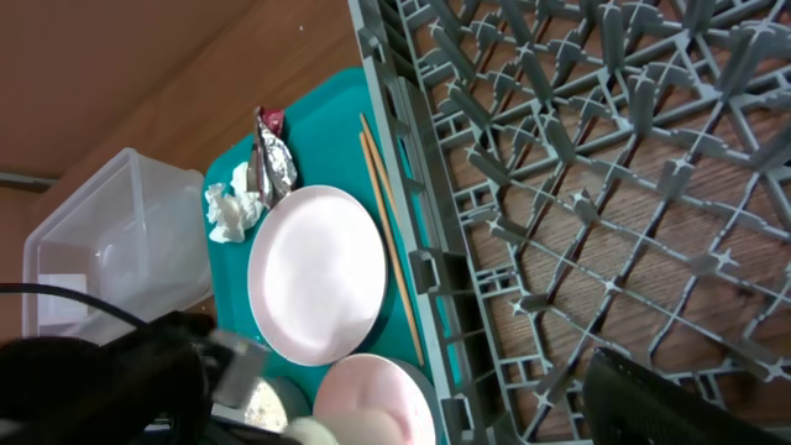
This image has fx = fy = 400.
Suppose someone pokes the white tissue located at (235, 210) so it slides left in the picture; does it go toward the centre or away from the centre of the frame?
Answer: Away from the centre
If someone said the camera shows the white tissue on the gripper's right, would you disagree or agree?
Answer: Disagree
